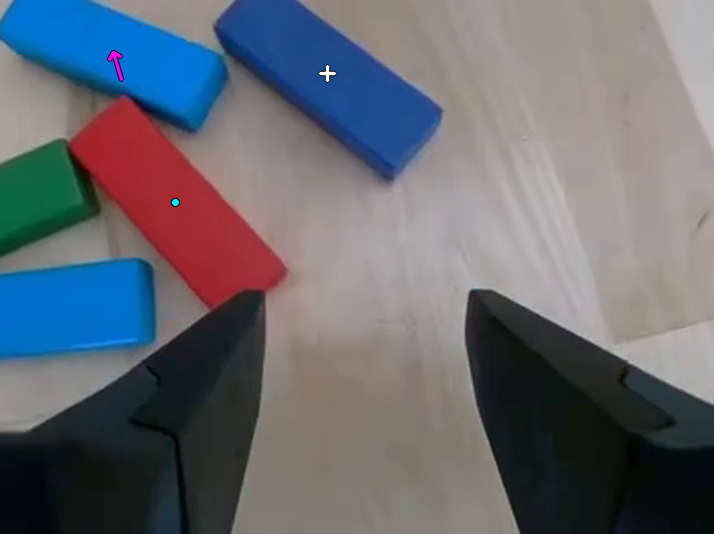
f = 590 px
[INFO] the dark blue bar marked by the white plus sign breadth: 2.7 centimeters
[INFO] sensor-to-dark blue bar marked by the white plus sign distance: 18.0 centimeters
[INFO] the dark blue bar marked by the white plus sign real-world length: 7.6 centimeters
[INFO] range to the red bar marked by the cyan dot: 17.5 centimeters
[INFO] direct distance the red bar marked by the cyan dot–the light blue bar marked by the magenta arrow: 5.5 centimeters
